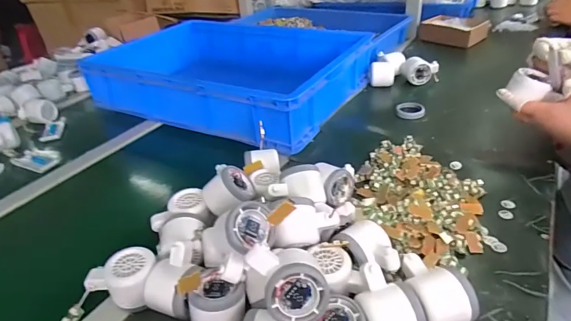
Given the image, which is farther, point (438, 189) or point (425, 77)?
point (425, 77)

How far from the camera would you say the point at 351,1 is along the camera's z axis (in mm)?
1325

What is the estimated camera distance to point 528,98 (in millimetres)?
594

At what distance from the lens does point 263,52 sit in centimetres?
97.5

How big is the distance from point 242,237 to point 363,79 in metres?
0.64

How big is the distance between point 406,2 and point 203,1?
2.469ft

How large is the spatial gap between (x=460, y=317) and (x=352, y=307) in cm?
10.5

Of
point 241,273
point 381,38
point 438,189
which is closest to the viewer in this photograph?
point 241,273

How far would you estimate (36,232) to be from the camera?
0.69 m

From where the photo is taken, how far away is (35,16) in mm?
1771

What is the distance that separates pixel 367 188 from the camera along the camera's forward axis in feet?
1.94

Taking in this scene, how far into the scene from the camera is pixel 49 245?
712 millimetres

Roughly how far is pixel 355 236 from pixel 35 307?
616 mm

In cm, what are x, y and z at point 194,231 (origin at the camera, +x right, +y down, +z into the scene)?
(-11.4, 8.9, 46.6)

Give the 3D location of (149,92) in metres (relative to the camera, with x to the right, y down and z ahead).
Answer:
(-0.302, -0.151, 0.830)

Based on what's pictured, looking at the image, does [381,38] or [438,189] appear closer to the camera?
[438,189]

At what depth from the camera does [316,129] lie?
734mm

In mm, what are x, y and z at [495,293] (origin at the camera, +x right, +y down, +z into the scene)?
(235, 150, 419)

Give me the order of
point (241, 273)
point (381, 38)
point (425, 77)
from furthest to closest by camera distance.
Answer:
point (381, 38), point (425, 77), point (241, 273)

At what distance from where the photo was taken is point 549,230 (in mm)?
487

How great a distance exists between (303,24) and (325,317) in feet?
3.39

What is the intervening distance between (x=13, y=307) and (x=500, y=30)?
143.9 cm
